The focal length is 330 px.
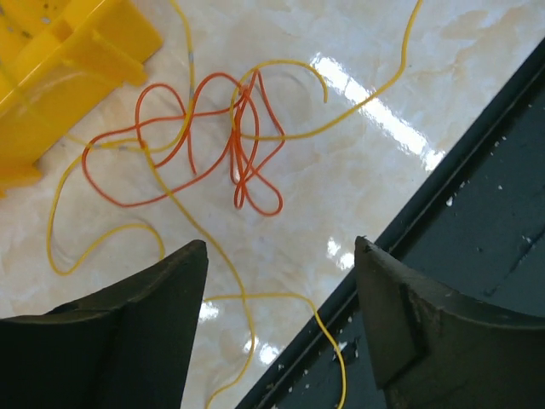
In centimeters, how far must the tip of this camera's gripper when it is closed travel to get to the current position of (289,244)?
6.6

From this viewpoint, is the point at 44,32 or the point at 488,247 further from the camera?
the point at 488,247

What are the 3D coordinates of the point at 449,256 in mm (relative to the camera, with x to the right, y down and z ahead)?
(112, 33, 215)

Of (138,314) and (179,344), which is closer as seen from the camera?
(138,314)

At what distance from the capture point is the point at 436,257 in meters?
0.216

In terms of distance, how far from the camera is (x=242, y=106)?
20.3cm

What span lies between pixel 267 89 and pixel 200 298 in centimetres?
13.0

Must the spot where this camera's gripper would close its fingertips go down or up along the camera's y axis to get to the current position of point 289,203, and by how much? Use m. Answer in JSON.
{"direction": "up", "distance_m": 0.020}

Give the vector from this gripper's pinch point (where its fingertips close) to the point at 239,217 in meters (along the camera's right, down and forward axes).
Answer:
(-0.025, -0.011, 0.062)

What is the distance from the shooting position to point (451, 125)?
208mm

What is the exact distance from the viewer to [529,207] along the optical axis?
21.2 centimetres

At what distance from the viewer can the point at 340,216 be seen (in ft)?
0.699

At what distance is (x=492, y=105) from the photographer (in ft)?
0.679

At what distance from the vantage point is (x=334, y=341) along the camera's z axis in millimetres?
223

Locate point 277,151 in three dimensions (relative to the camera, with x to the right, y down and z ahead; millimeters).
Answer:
(0, -33, 207)

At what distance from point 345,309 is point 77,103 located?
20.2cm

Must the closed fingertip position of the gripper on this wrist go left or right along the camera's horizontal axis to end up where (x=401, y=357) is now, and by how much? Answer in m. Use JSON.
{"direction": "right", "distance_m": 0.032}

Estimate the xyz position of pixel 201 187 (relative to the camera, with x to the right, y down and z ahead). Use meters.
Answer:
(-0.047, -0.011, 0.208)

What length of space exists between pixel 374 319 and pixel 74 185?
0.630 feet

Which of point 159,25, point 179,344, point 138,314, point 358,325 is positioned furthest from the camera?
point 358,325

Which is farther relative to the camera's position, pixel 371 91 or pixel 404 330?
pixel 371 91

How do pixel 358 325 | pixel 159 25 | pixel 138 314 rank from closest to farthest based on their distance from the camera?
pixel 138 314, pixel 159 25, pixel 358 325

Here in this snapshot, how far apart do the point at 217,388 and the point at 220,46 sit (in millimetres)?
223

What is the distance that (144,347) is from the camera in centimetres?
8.0

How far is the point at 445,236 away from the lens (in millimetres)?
214

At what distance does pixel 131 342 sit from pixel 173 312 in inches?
1.06

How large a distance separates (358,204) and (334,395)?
0.132m
